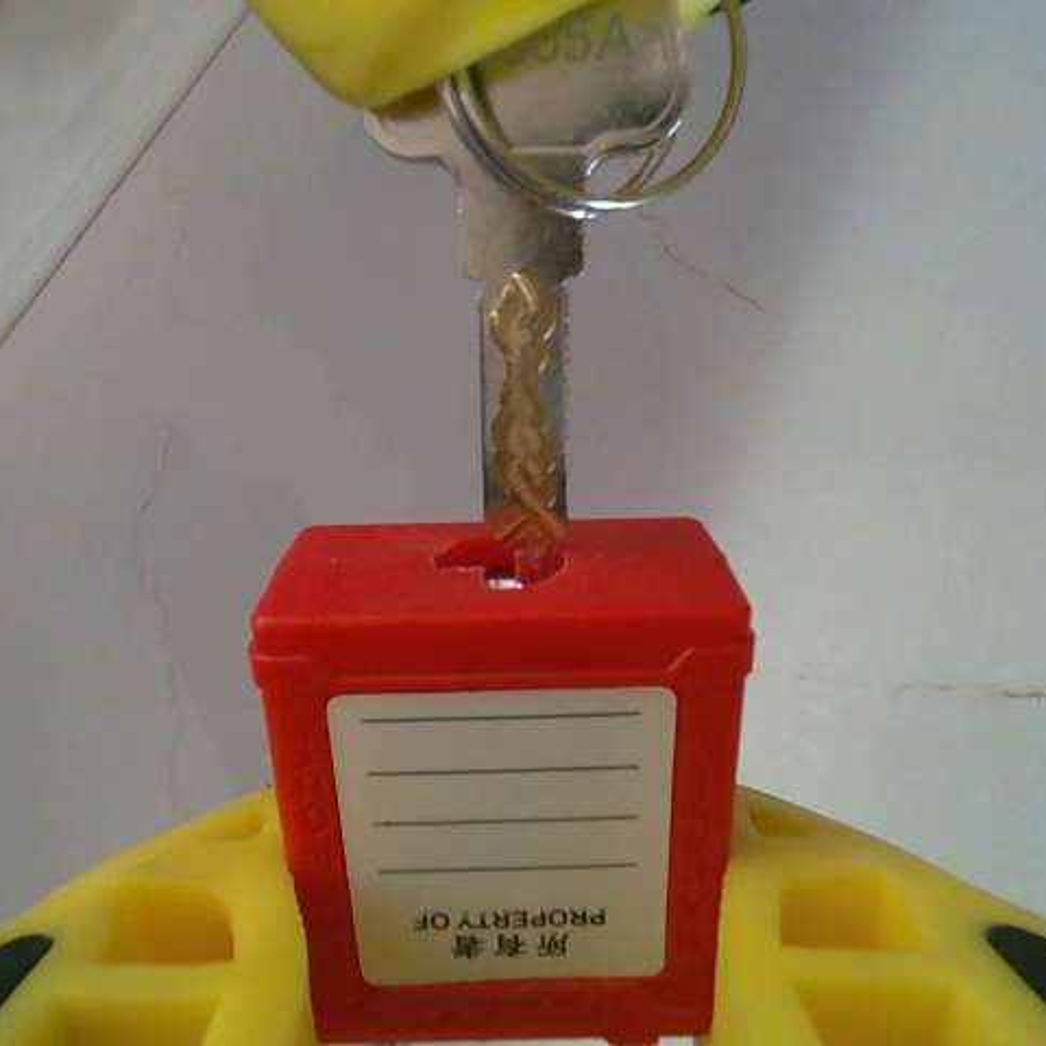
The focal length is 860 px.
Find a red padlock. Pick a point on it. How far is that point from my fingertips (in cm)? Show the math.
Where the fingertips would meet: at (519, 840), depth ≈ 9.4 cm
Red padlock: at (506, 752), depth ≈ 6.6 cm
Ahead = object depth - fingertip depth = 6.6 - 9.4 = -2.8 cm
Right of the fingertips ≈ -0.1 cm
Down from the fingertips ≈ -1.7 cm
Total distance = sqrt(ahead^2 + right^2 + down^2) = sqrt((-2.8)^2 + (-0.1)^2 + (-1.7)^2) = 3.3 cm
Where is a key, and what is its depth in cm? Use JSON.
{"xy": [593, 88], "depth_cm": 5.9}
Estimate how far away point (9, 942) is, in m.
0.061
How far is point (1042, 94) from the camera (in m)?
0.292
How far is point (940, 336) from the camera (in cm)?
26.3
